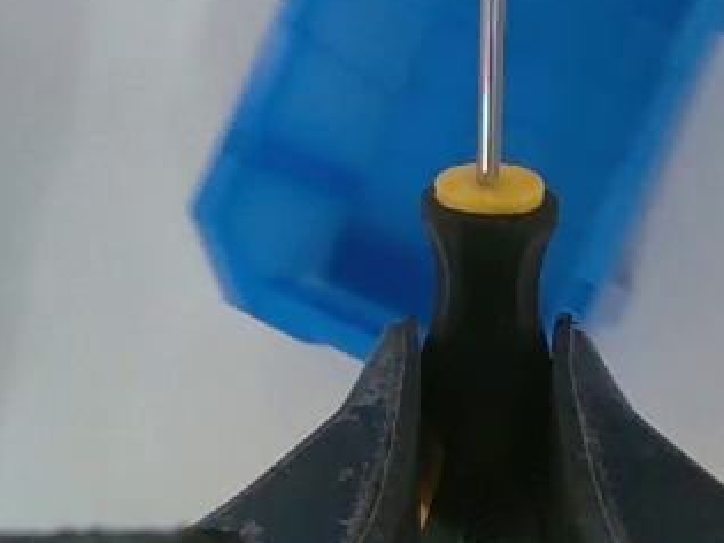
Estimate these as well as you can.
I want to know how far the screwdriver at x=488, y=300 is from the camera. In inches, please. 4.9 inches
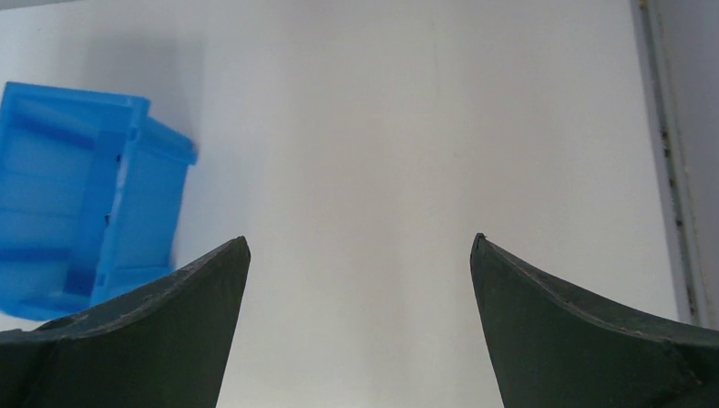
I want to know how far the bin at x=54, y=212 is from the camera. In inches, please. 17.5 inches
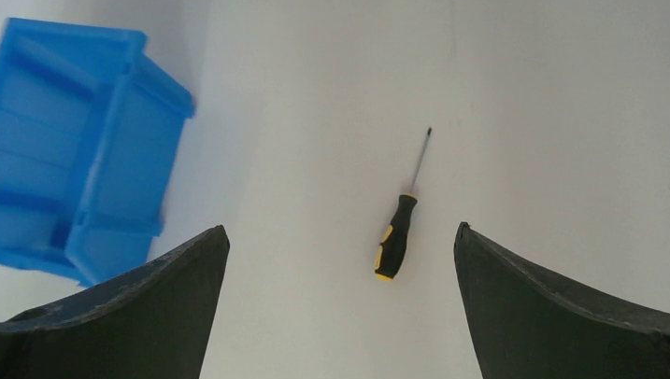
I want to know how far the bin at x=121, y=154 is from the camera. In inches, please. 14.6 inches
